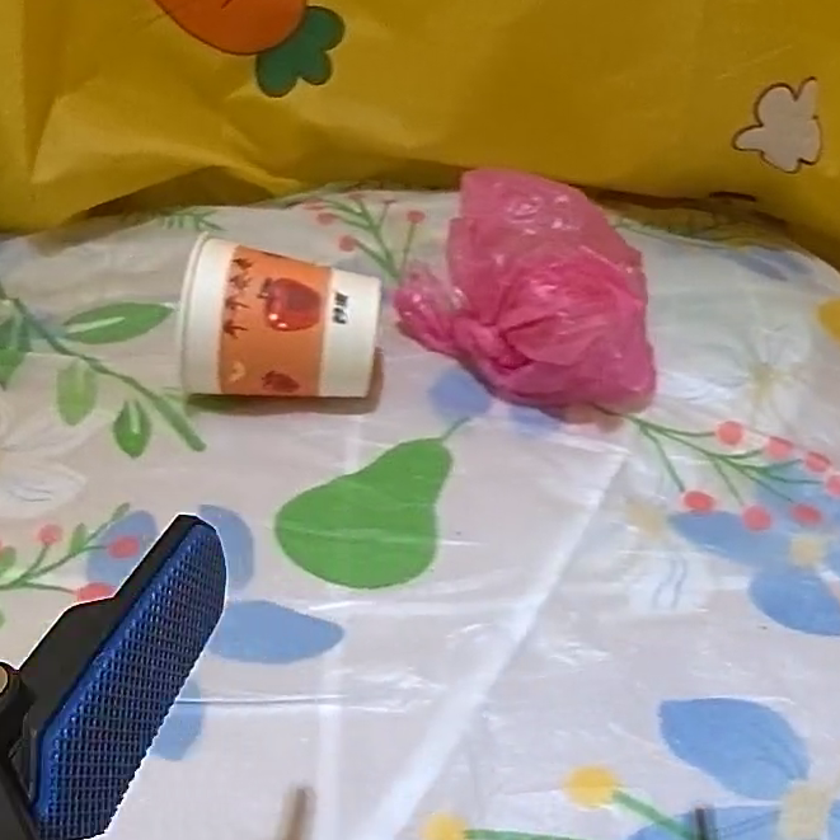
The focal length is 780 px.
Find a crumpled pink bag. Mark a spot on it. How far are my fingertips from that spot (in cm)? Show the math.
Where the fingertips would meet: pixel (534, 510), depth ≈ 13.1 cm
Crumpled pink bag: pixel (535, 294), depth ≈ 32.1 cm
Forward = object depth - fingertip depth = 32.1 - 13.1 = 19.0 cm
Right of the fingertips ≈ 0.0 cm
Down from the fingertips ≈ -4.1 cm
Straight-line distance = √(forward² + right² + down²) = √(19.0² + 0.0² + (-4.1)²) = 19.4 cm
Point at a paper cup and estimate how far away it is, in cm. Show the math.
Pixel: (277, 322)
Opposite edges: (272, 399), (284, 256)
Apparent span = √((284 - 272)² + (399 - 256)²) = 144 px
Real span ≈ 6.0 cm
Distance = focal length · real span / apparent span = 780 · 6.0 / 144 = 32.5 cm
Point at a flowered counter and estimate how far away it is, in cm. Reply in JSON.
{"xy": [497, 719], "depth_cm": 20.4}
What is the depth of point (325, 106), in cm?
46.2
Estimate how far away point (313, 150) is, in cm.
47.5
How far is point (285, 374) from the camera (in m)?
0.304
